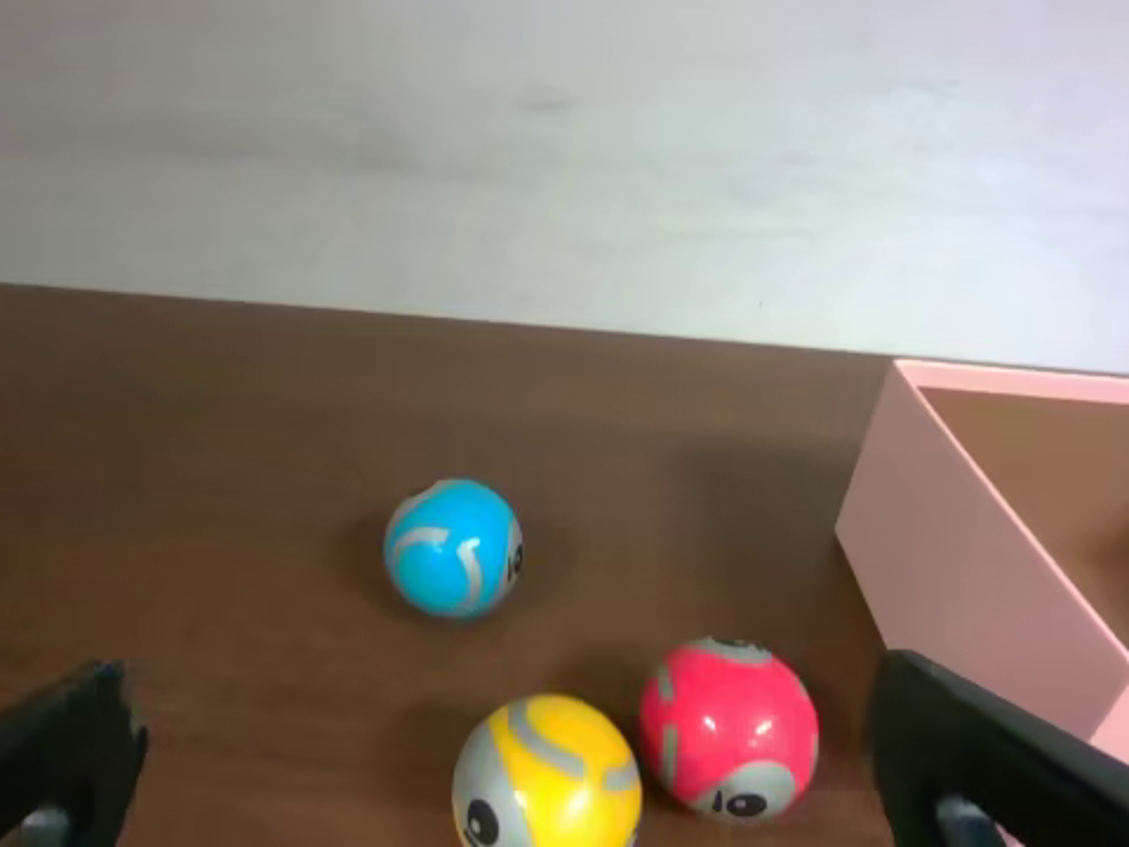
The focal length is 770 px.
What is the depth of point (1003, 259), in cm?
57.6
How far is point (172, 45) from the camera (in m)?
0.566
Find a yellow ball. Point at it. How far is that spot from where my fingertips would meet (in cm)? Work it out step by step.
Where the fingertips would meet: pixel (501, 696), depth ≈ 9.5 cm
Yellow ball: pixel (546, 791), depth ≈ 21.9 cm
Ahead = object depth − fingertip depth = 21.9 − 9.5 = 12.4 cm
Right of the fingertips ≈ 1.2 cm
Down from the fingertips ≈ 7.1 cm
Straight-line distance = √(ahead² + right² + down²) = √(12.4² + 1.2² + 7.1²) = 14.3 cm
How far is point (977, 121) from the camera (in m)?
0.532
